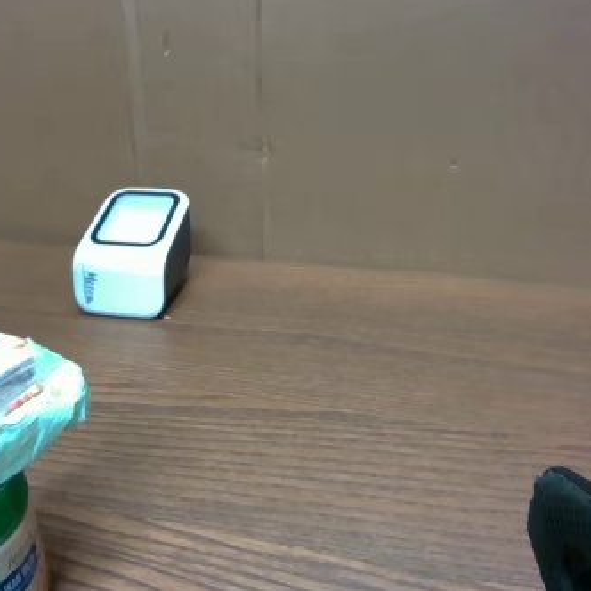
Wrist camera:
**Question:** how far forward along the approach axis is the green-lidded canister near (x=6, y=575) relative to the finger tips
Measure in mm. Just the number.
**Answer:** 79

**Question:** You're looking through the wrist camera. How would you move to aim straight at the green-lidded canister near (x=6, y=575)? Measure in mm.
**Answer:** left 95, down 120

